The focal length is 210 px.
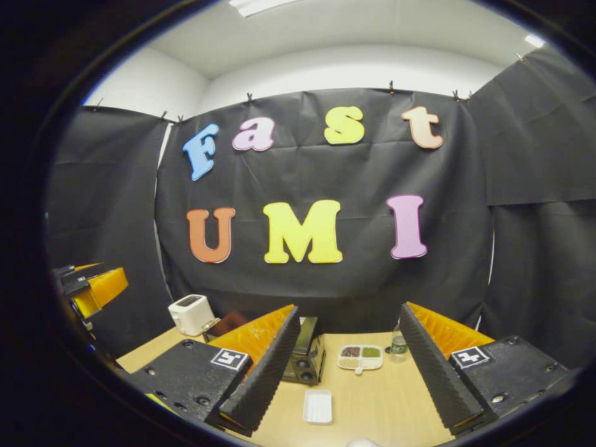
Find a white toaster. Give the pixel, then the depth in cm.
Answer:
(192, 314), 74.3 cm

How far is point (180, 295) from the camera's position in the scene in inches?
41.85

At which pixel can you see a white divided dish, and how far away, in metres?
[360,357], 0.517 metres

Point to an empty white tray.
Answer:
(318, 406)

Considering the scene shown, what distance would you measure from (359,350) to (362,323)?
221 mm

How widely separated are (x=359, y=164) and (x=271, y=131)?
1.523 ft

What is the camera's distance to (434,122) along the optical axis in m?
0.711

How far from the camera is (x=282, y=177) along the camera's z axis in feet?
2.926

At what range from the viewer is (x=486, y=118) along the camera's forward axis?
1.705ft

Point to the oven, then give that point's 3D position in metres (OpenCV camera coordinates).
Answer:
[309, 358], at (0.006, 0.383, 0.406)

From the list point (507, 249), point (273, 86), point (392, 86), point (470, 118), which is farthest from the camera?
point (273, 86)

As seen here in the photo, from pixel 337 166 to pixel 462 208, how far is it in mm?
599

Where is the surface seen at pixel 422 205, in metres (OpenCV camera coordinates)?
(0.502, -0.087, 0.718)

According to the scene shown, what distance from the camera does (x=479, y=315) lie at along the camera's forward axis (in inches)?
23.17

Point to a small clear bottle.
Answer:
(399, 344)

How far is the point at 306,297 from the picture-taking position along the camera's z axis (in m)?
0.834

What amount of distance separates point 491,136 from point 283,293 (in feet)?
4.237

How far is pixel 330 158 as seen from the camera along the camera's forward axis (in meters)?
0.846

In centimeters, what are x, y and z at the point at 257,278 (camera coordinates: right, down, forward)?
(-19.5, 28.1, 89.0)

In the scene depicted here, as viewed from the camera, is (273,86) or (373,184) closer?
(373,184)

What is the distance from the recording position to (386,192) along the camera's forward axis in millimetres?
776

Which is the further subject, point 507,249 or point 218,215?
point 218,215
